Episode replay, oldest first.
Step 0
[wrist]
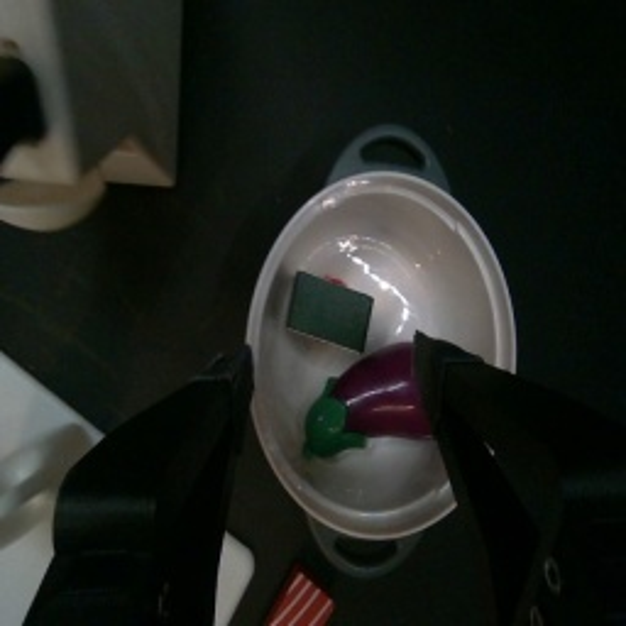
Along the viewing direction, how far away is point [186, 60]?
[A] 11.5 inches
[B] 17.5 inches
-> A
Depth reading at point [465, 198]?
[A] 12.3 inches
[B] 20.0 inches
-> A
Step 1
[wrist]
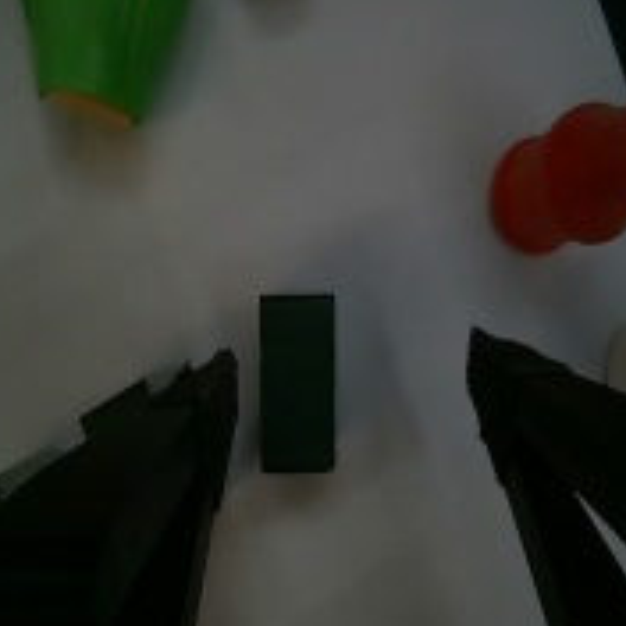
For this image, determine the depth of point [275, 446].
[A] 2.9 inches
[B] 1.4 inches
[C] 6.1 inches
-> C
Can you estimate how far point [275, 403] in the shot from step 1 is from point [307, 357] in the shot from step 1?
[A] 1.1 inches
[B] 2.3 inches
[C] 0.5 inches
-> C
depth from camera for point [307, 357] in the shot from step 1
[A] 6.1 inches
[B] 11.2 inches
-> A
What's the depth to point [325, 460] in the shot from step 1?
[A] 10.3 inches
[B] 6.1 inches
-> B
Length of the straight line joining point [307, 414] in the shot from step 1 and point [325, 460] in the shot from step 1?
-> 0.4 inches
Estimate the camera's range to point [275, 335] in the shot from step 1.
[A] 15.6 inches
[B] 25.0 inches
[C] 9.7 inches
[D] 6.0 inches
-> D
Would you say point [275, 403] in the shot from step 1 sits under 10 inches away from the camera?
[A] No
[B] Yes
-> B
